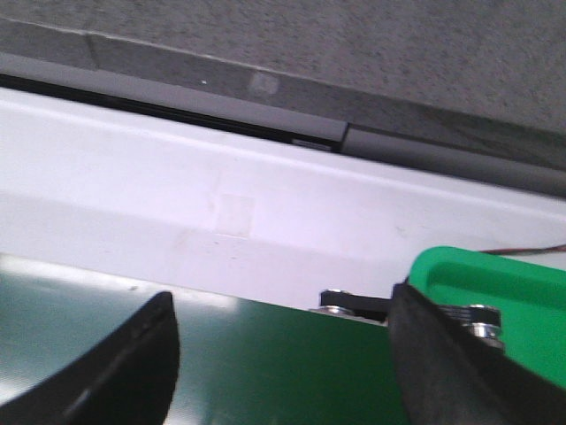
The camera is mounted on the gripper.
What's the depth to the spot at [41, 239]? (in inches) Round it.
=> 13 inches
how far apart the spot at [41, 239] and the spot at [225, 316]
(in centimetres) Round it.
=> 17 centimetres
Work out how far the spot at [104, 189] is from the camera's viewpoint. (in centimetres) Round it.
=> 37 centimetres
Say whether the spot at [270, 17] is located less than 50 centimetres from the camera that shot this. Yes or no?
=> Yes
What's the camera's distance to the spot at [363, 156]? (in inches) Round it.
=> 17 inches
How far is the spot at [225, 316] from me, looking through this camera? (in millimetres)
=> 269 millimetres
